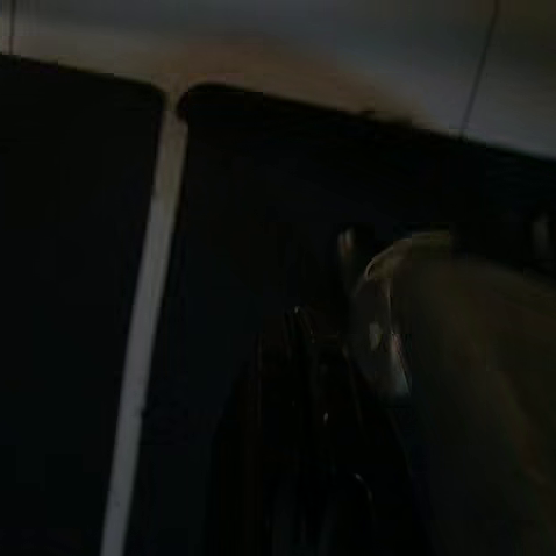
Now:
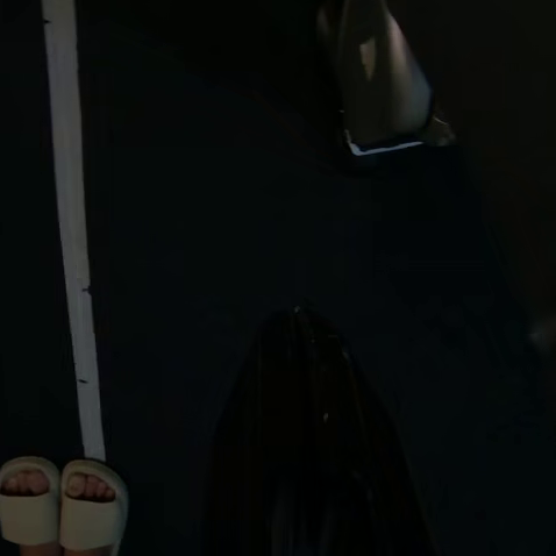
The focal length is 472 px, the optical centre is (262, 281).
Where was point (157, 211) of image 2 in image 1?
[218, 357]
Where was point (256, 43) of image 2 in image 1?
[321, 234]
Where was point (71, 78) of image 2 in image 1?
[165, 245]
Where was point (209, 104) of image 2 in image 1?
[276, 276]
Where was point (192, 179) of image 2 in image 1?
[252, 334]
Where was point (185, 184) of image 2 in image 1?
[246, 338]
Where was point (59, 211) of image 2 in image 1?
[132, 348]
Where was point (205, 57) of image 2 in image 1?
[277, 240]
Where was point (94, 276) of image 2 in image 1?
[151, 408]
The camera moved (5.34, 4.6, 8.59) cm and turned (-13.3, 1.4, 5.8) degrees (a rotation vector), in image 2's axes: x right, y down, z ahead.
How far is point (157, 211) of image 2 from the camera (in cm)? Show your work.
In image 1: (218, 357)
Lens distortion: small
With the camera's turn undone = (218, 357) rotated by (13.3, -1.4, -5.8) degrees = (209, 252)
Parallax in x = 209 - 157 = 52 px
Pixels from centre = 209 - 262 = -53 px
Depth = (focal length * move right - pixels from centre * move ahead) / parallax = (472 * 5.34 - (-53) * 8.59) / 52 = (2520.48 - (-455.27)) / 52 = 2975.75 / 52 = 57.2 cm
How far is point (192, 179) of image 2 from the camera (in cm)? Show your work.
In image 1: (252, 334)
Lens distortion: small
With the camera's turn undone = (252, 334) rotated by (13.3, -1.4, -5.8) degrees = (240, 225)
Parallax in x = 240 - 192 = 48 px
Pixels from centre = 240 - 262 = -22 px
Depth = (focal length * move right - pixels from centre * move ahead) / parallax = (472 * 5.34 - (-22) * 8.59) / 48 = (2520.48 - (-188.98)) / 48 = 2709.46 / 48 = 56.4 cm
